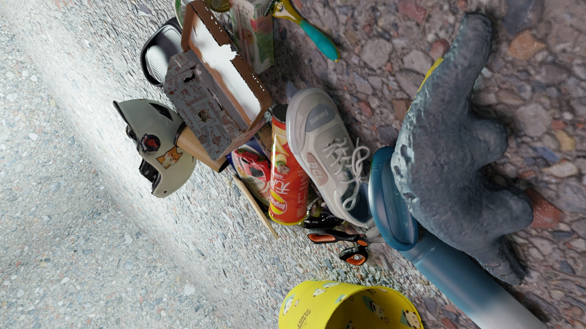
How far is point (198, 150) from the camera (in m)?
0.945
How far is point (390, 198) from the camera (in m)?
0.531
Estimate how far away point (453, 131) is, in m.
0.432
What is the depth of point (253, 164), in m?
0.797
